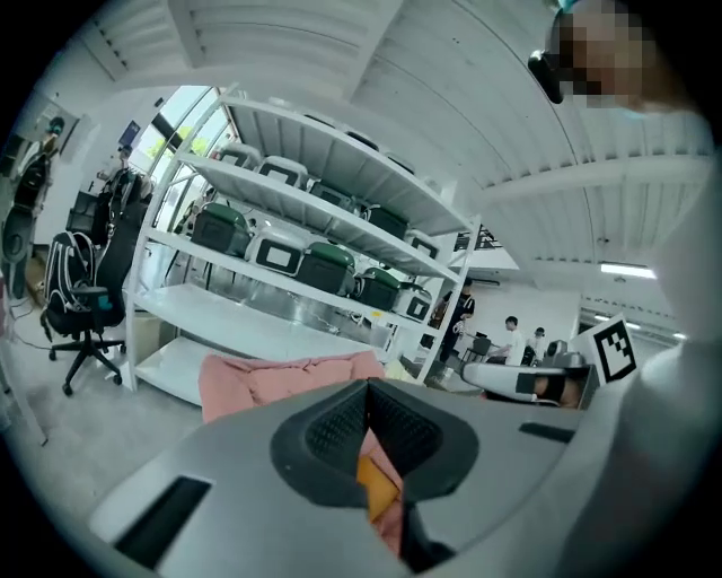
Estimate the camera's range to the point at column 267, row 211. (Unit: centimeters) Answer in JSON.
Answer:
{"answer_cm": 119.3}
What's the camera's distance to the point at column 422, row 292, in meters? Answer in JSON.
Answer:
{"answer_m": 1.231}
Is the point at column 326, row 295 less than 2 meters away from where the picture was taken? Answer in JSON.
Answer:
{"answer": true}
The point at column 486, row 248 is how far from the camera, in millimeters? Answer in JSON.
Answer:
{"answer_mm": 3643}
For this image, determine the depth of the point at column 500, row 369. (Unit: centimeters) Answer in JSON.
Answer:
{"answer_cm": 13.8}
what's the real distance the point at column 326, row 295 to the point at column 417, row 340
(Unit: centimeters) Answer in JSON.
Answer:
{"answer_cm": 120.5}
